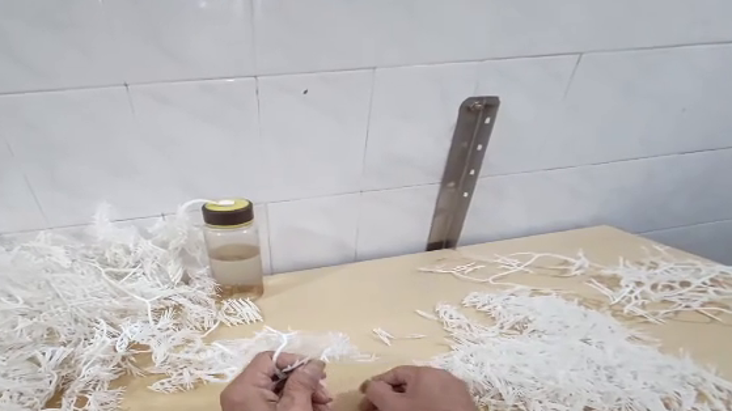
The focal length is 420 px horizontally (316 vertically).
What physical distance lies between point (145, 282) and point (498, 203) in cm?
57.9

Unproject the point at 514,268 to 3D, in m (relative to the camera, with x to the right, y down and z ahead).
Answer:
(0.221, 0.131, 0.701)

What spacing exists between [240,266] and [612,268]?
0.543 metres

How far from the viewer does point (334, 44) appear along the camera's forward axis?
579 mm

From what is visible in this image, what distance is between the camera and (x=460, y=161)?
72.7 cm

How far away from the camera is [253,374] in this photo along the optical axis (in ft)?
0.919

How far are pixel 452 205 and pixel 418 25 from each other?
0.315 meters

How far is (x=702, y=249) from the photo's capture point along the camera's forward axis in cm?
113.2

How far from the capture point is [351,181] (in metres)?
0.664

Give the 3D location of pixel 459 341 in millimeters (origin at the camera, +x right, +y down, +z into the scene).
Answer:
(114, 211, 499)

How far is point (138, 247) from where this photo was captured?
48.7 centimetres

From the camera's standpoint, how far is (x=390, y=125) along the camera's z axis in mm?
655

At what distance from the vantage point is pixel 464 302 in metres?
0.591

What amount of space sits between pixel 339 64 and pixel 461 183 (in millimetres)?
296

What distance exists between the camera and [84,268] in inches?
17.39

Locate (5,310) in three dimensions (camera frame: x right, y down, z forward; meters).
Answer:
(-0.323, 0.114, 0.298)
